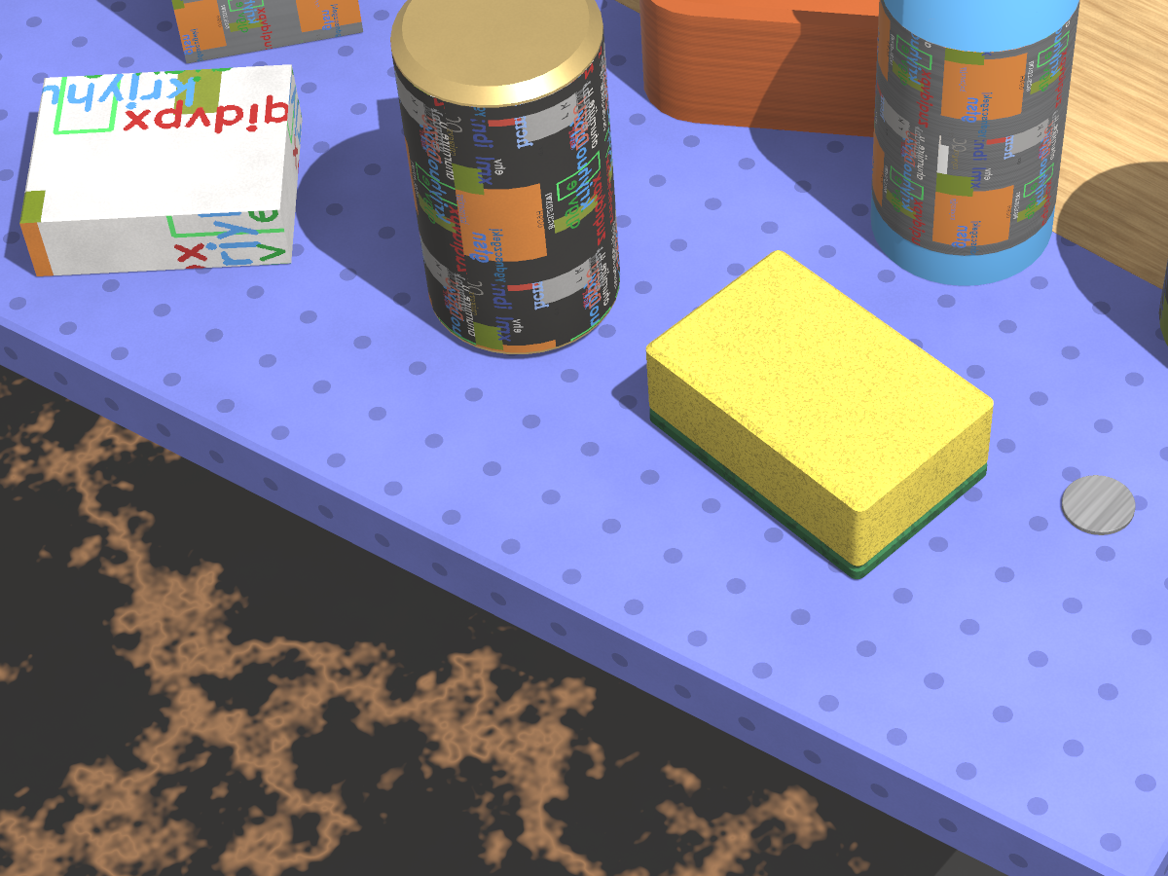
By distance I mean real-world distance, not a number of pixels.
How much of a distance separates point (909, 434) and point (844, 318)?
0.051 m

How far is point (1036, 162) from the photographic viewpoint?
33.07 inches

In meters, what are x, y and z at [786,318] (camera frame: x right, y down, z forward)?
(0.065, -0.038, 0.822)

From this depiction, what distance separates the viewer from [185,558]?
1.644 metres

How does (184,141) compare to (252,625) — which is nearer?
(184,141)

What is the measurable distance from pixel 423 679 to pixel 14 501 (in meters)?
0.313

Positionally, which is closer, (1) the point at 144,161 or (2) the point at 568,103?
(2) the point at 568,103

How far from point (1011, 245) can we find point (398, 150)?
8.89 inches

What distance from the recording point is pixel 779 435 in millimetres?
791

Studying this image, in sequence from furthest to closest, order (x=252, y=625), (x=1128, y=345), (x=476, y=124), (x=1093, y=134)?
1. (x=252, y=625)
2. (x=1093, y=134)
3. (x=1128, y=345)
4. (x=476, y=124)

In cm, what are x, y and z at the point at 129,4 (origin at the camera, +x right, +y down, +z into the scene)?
(-17.5, -16.8, 99.4)

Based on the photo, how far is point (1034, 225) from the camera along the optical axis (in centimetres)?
86.5

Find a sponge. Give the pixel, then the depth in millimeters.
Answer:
(819, 412), 796 millimeters

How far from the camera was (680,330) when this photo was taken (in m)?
0.821

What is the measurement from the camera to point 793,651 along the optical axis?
786mm

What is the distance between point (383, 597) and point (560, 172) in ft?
2.757

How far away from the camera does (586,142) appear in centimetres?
80.5

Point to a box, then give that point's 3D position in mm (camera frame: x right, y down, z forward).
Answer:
[164, 171], at (-146, -92, 894)

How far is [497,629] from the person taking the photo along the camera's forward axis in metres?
1.595
